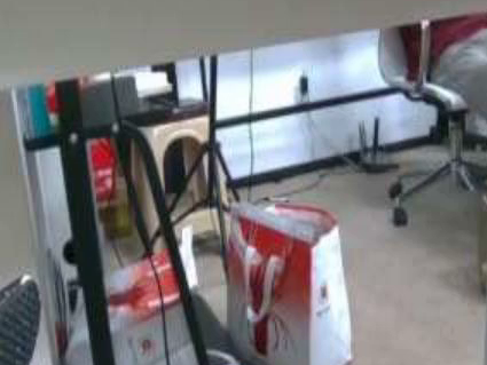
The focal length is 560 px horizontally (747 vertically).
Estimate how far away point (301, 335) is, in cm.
130.2
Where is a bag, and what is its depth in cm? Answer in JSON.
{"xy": [287, 279], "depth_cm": 129.8}
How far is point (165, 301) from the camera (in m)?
1.115
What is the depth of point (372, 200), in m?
2.639
